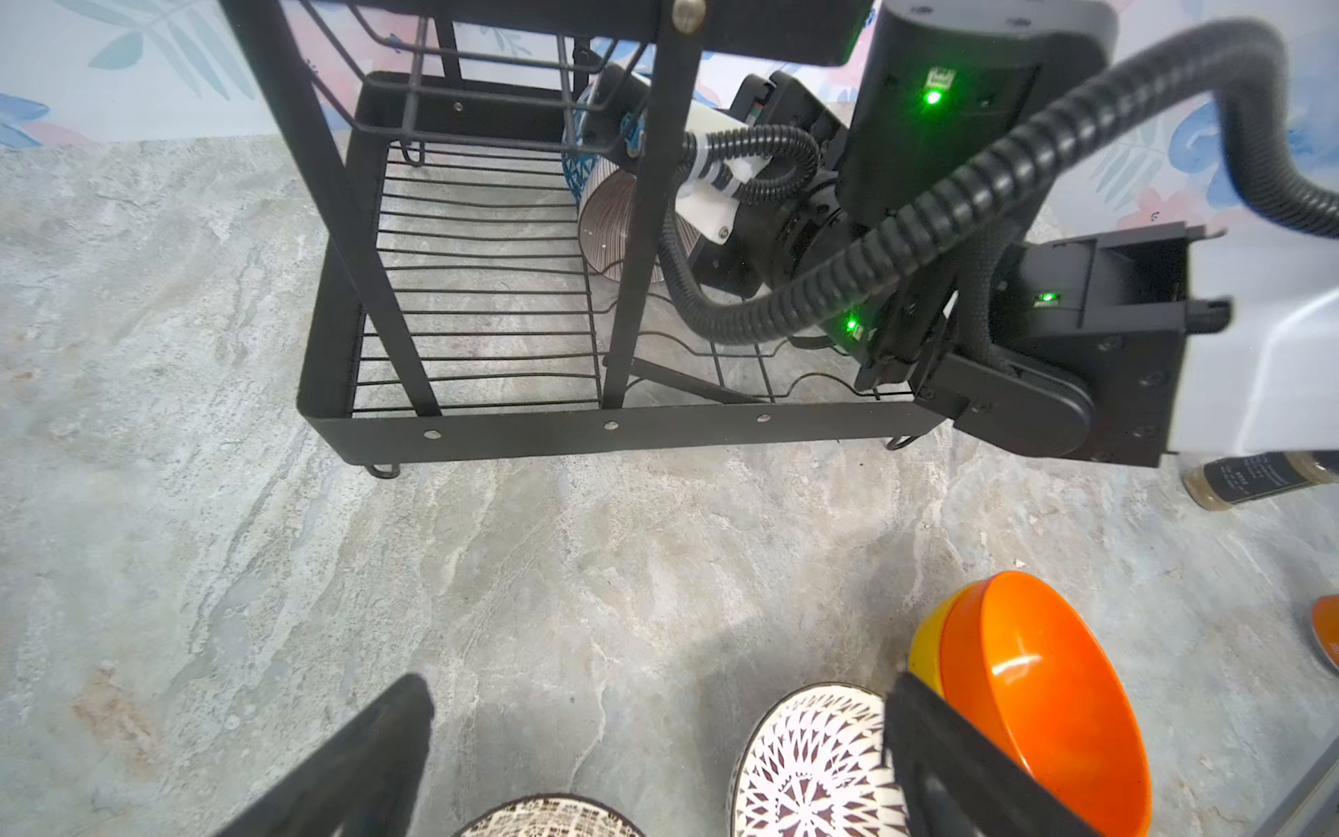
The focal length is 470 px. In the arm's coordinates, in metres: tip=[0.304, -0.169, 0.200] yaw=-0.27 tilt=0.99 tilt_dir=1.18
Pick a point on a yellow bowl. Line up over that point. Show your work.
Yellow bowl: pixel (925, 646)
Going straight down, the gripper lands at: (593, 710)
Offset right in the picture ≈ 0.181 m
Offset up in the picture ≈ 0.027 m
Picture right, in the arm's axes = (cos(yaw), sin(yaw)) = (cos(-0.27), sin(-0.27)) = (0.964, -0.267)
Picture up, in the arm's axes = (-sin(yaw), cos(yaw)) = (0.267, 0.964)
Move = offset right × picture right + offset up × picture up = 0.181 × (0.964, -0.267) + 0.027 × (0.267, 0.964) = (0.182, -0.022) m
Target = tip + move = (0.304, -0.169) + (0.182, -0.022) = (0.486, -0.191) m
Length of the move = √(0.182² + (-0.022)²) = 0.183 m
Already lined up (within 0.02 m)? 0.183 ≥ 0.02, so no
